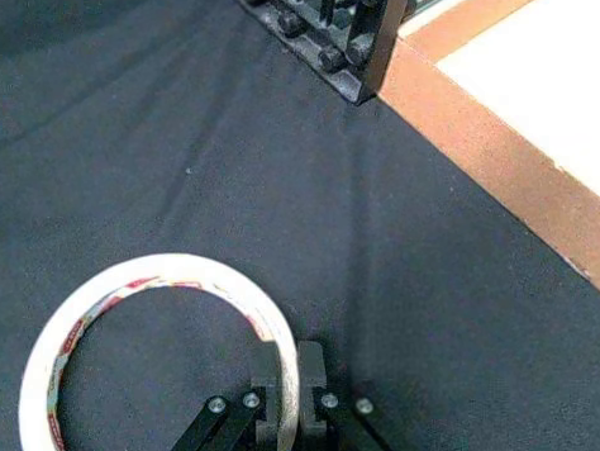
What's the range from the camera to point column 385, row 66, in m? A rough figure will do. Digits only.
0.23
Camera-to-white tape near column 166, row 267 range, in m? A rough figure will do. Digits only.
0.19
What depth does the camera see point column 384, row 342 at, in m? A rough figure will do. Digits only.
0.19
